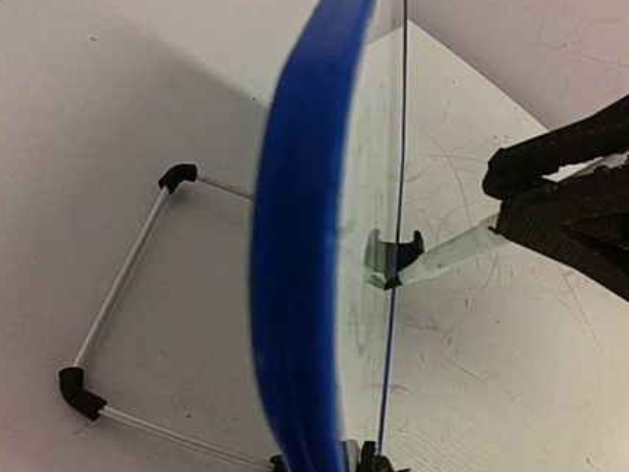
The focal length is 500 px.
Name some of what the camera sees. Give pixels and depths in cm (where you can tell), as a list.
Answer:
- pen [454,255]
- board [307,244]: 3.8 cm
- wire stand [115,290]

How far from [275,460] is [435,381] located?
11.8cm

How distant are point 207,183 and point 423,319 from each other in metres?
0.166

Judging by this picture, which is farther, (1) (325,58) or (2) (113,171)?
(2) (113,171)

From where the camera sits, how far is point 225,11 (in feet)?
1.544

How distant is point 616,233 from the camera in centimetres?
13.6

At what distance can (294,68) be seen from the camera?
4.2cm

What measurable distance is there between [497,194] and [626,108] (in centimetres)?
5.1

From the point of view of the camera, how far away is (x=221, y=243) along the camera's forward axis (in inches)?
11.42

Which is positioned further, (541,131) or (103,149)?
(541,131)

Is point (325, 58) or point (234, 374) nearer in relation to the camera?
point (325, 58)

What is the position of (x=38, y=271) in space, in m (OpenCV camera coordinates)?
(-0.140, 0.019, 0.228)

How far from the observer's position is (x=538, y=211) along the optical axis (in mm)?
123

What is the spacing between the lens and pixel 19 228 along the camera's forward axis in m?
0.236

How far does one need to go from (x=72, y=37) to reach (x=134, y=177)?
6.24 inches

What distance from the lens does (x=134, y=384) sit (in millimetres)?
216

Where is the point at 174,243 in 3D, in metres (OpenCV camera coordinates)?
(-0.079, 0.004, 0.276)

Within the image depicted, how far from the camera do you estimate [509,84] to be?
2.233 ft
